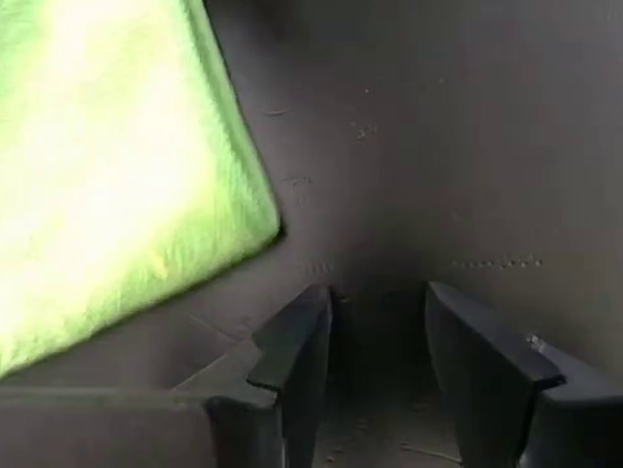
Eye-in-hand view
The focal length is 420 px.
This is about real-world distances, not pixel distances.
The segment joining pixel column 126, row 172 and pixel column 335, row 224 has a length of 57 millimeters.
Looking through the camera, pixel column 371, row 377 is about 102 millimeters away.
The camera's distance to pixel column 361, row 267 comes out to 104 millimeters.
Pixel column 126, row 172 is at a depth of 113 millimeters.
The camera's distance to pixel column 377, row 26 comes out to 113 millimeters.
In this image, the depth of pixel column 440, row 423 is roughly 101 millimeters.
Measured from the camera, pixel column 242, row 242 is 104 millimeters away.
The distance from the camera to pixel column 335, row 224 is 105 millimeters.
